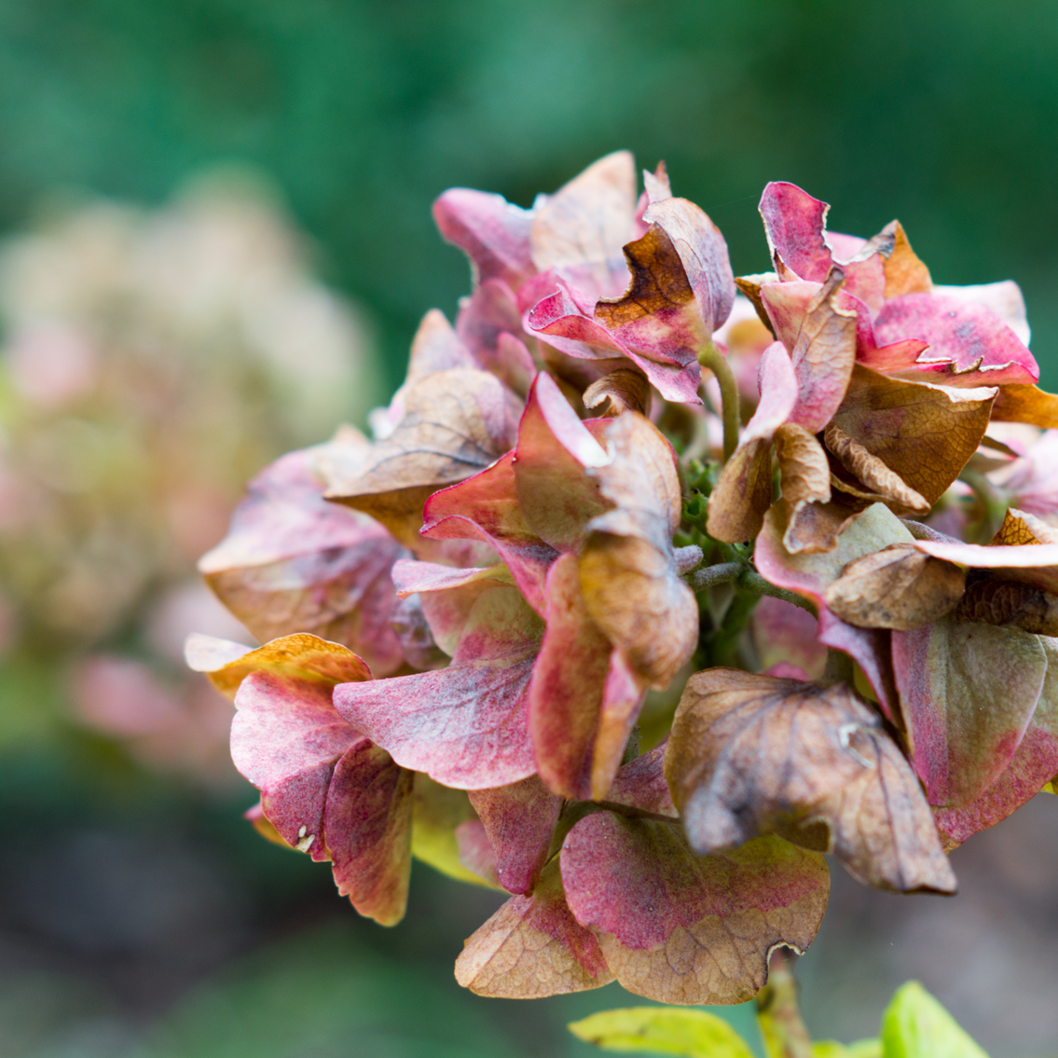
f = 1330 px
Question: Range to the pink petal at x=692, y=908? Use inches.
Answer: 5.6 in from the camera.

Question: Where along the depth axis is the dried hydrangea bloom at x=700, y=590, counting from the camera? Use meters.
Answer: Roughly 0.149 m from the viewpoint.

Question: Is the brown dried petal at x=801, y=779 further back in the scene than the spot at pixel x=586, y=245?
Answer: no

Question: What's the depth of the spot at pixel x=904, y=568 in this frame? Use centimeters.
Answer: Around 13.4 cm.

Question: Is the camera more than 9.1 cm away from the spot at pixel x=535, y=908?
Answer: yes

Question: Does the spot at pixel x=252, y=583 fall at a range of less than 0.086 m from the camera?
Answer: no

